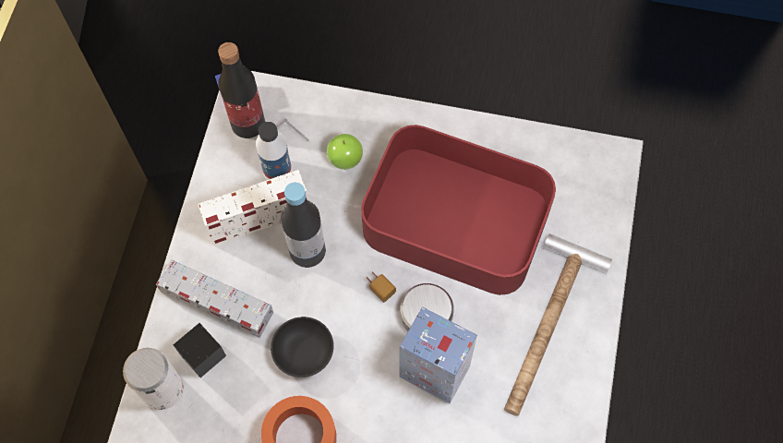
camera-to-box @ [436, 354] distance ... 5 feet
the spot at pixel [518, 93]-the can @ [152, 378] closer to camera ... the can @ [152, 378]
measured depth of the bin @ [457, 209] ... 6 feet
